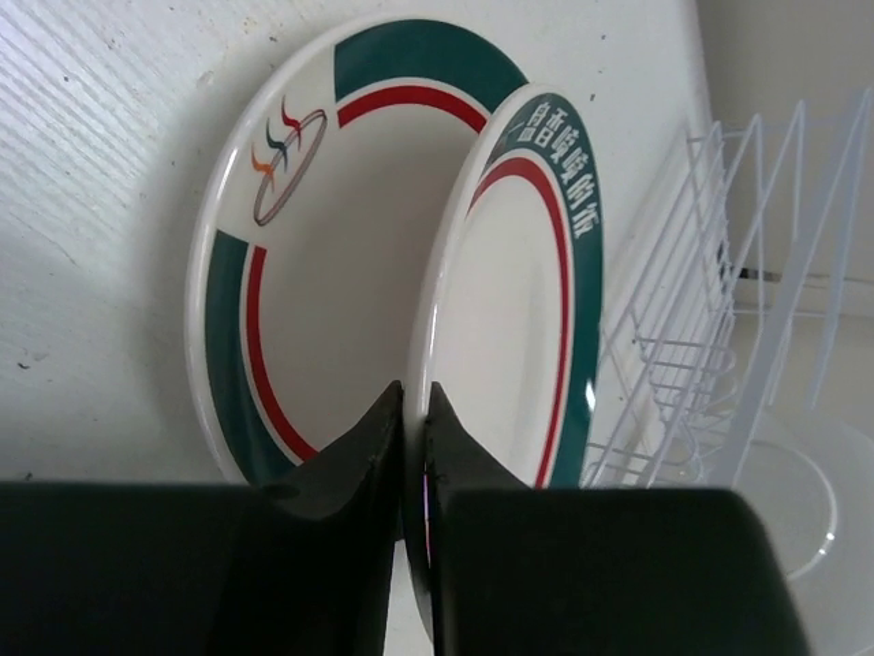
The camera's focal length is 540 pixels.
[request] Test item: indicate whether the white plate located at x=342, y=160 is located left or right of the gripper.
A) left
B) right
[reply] A) left
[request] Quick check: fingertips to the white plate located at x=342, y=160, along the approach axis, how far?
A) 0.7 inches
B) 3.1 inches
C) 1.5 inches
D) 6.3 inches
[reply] B) 3.1 inches
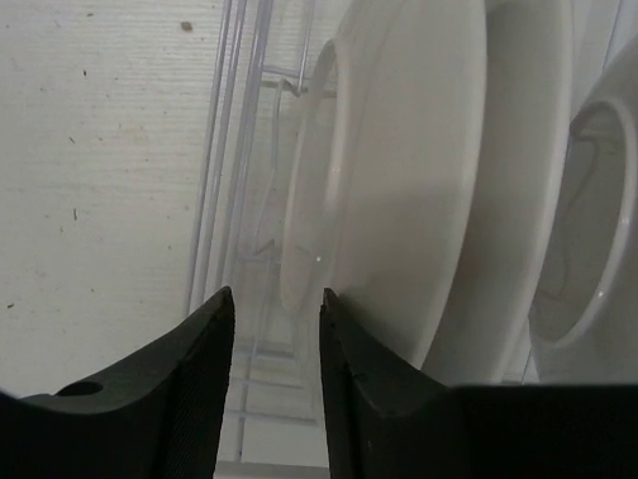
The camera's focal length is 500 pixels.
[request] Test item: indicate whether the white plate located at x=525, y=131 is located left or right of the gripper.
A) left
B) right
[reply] B) right
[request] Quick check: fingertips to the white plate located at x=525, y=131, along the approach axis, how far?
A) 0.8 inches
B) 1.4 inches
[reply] A) 0.8 inches
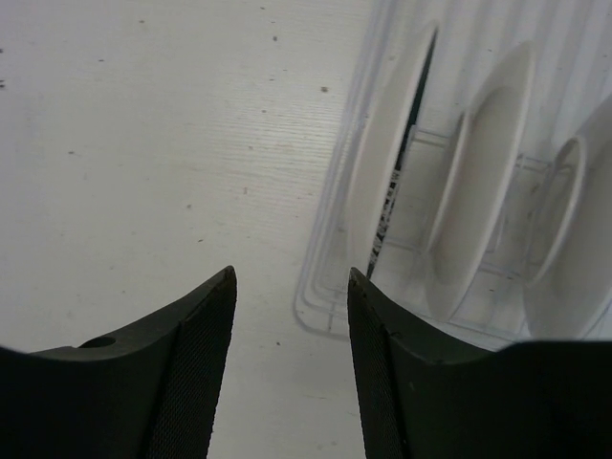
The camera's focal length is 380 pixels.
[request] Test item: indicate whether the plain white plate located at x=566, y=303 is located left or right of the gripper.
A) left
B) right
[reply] B) right
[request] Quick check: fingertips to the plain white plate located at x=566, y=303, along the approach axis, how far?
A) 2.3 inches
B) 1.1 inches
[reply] B) 1.1 inches
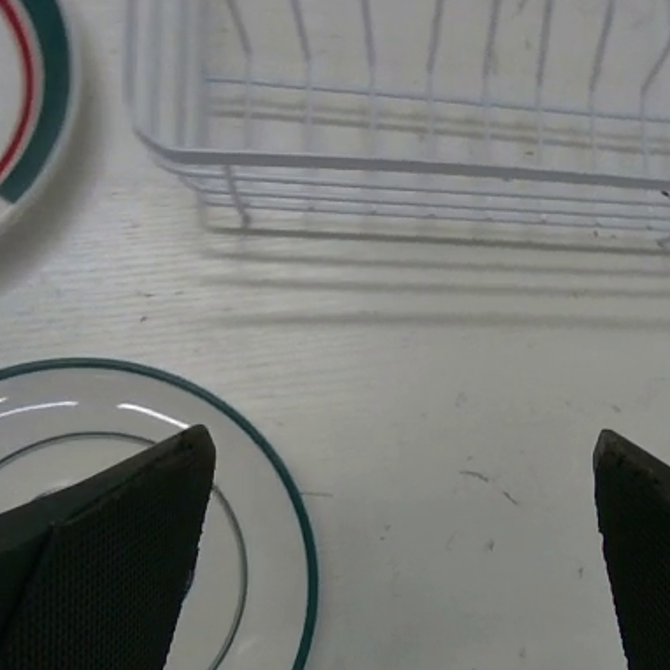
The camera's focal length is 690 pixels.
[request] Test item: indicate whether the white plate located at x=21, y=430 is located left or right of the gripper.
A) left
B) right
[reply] A) left
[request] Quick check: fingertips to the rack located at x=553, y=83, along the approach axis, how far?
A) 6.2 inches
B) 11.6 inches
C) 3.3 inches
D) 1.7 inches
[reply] B) 11.6 inches
